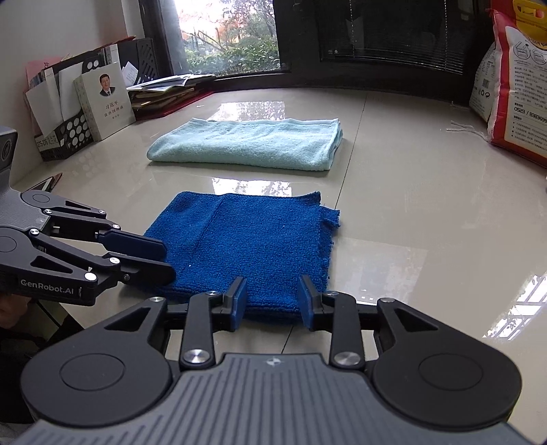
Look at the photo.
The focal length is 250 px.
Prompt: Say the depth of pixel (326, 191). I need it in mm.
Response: 280 millimeters

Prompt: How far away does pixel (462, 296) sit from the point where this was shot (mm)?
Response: 151 millimeters

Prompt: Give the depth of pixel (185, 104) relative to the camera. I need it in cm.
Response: 79.7 centimeters

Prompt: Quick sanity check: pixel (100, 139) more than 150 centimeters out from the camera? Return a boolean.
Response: false

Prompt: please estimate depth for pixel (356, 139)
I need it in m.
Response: 0.390 meters

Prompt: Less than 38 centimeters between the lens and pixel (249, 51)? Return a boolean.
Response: false

